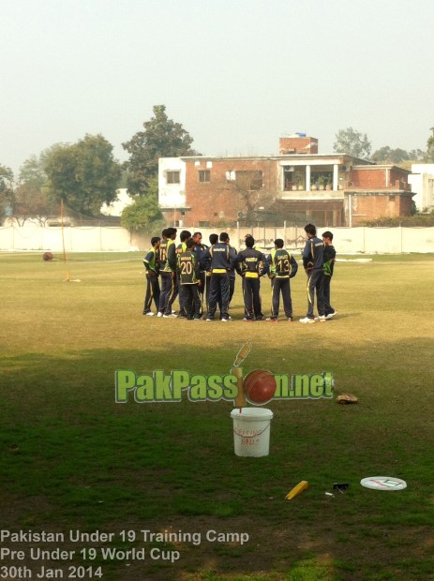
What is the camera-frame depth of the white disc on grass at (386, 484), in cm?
801.6
